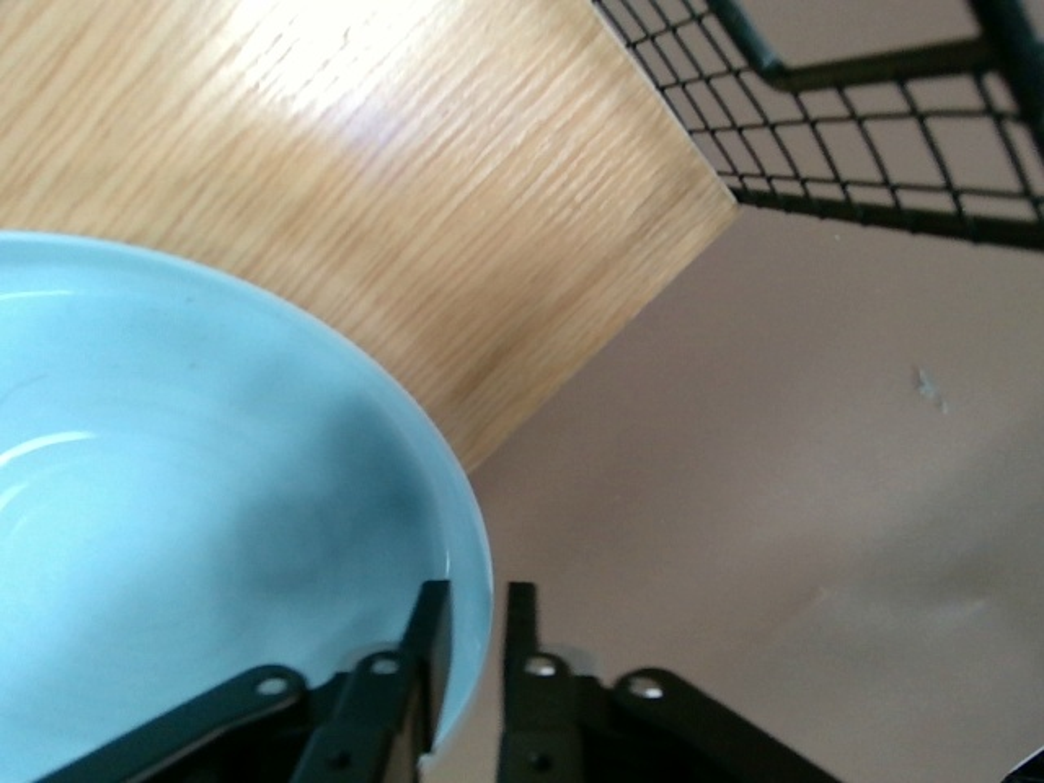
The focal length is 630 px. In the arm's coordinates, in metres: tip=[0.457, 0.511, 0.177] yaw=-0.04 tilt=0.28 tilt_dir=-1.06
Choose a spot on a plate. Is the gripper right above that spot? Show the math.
Plate: pixel (198, 491)
Going straight down, the gripper lands at: (482, 608)
Offset right in the picture ≈ -0.069 m
Offset up in the picture ≈ 0.037 m
Picture right, in the arm's axes = (cos(yaw), sin(yaw)) = (cos(-0.04), sin(-0.04)) = (0.999, -0.040)
Picture up, in the arm's axes = (-sin(yaw), cos(yaw)) = (0.040, 0.999)
Move = offset right * picture right + offset up * picture up = -0.069 * (0.999, -0.040) + 0.037 * (0.040, 0.999) = (-0.067, 0.040) m
New position = tip + move = (0.457, 0.511) + (-0.067, 0.040) = (0.390, 0.551) m
Length of the move = sqrt((-0.067)^2 + 0.040^2) = 0.078 m
Lined up (within 0.02 m)? 0.078 >= 0.02, so no
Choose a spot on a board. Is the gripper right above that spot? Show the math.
Board: pixel (410, 196)
Going straight down, the gripper lands at: (482, 608)
Offset right in the picture ≈ -0.012 m
Offset up in the picture ≈ 0.106 m
Picture right, in the arm's axes = (cos(yaw), sin(yaw)) = (cos(-0.04), sin(-0.04)) = (0.999, -0.040)
Picture up, in the arm's axes = (-sin(yaw), cos(yaw)) = (0.040, 0.999)
Move = offset right * picture right + offset up * picture up = -0.012 * (0.999, -0.040) + 0.106 * (0.040, 0.999) = (-0.008, 0.106) m
New position = tip + move = (0.457, 0.511) + (-0.008, 0.106) = (0.449, 0.617) m
Length of the move = sqrt((-0.008)^2 + 0.106^2) = 0.106 m
Lined up (within 0.02 m)? 0.106 >= 0.02, so no
